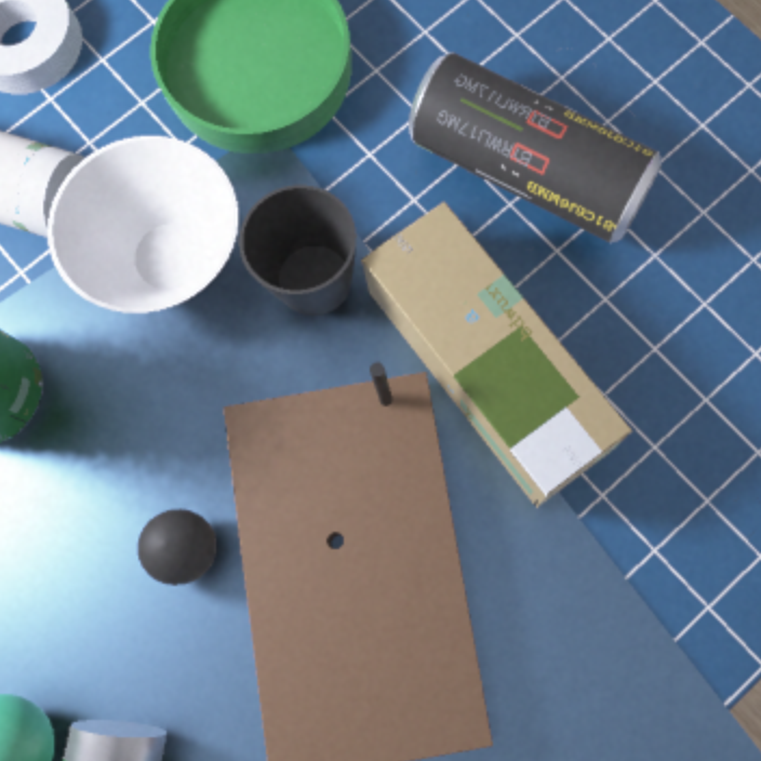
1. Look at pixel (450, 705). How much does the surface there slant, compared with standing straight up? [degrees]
90°
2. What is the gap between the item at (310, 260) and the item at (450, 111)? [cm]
6.7 centimeters
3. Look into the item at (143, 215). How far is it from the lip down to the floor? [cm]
4.3 centimeters
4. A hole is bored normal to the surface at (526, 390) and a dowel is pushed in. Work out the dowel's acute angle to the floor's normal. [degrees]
0°
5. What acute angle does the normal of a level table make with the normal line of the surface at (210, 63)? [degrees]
0°
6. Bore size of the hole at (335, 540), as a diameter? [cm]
0.9 centimeters
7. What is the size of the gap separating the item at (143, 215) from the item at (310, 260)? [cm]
0.6 centimeters
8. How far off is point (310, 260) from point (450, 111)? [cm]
11.3 centimeters
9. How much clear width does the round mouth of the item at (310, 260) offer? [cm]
5.6 centimeters
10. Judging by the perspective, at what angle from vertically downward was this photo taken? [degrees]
16°
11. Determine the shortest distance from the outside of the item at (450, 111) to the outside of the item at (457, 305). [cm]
3.5 centimeters
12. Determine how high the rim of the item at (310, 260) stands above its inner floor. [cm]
5.2 centimeters
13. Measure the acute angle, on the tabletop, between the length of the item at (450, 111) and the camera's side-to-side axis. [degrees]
30°
